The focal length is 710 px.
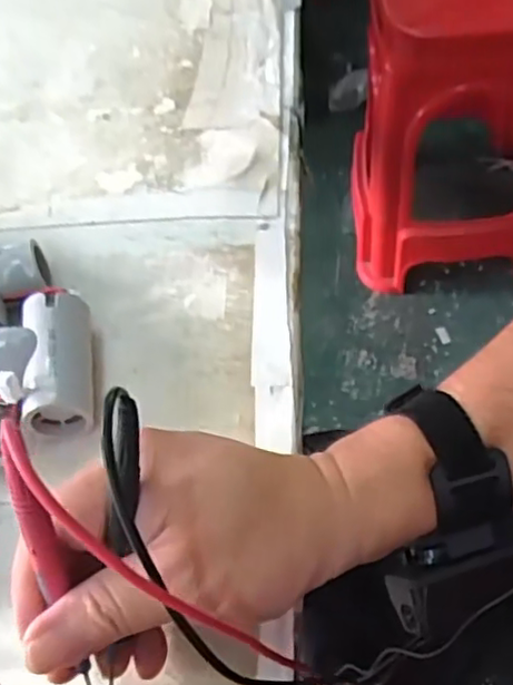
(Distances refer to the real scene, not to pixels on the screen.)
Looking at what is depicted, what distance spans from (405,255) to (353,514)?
1089mm

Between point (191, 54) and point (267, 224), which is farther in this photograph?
point (191, 54)

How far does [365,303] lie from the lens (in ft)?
4.536

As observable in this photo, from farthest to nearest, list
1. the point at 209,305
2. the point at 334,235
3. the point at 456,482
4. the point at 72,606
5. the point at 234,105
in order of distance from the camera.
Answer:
the point at 334,235
the point at 234,105
the point at 209,305
the point at 456,482
the point at 72,606

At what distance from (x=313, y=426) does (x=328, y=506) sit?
959 mm

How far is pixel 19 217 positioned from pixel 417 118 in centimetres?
83.2

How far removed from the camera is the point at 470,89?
1.073 metres

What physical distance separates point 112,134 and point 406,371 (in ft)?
2.790

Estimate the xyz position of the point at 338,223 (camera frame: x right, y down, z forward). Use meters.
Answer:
(0.175, -0.235, 1.493)

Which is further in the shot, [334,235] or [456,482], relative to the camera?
[334,235]

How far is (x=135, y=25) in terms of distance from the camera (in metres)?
0.600

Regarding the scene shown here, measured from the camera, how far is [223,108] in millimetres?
527

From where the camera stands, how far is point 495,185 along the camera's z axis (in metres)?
1.574

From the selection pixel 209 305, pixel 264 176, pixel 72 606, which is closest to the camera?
pixel 72 606

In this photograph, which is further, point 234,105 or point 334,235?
point 334,235

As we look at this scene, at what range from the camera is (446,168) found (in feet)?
5.045

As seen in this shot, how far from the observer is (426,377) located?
48.85 inches

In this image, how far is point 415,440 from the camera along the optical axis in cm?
28.0

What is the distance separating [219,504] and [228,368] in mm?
149

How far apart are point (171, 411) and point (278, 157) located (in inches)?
7.87

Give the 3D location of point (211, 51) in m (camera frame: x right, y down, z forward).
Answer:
(-0.029, -0.210, 0.572)

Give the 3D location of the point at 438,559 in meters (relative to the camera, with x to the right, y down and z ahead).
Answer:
(0.080, 0.095, 0.294)

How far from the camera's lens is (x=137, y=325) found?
42.3 centimetres
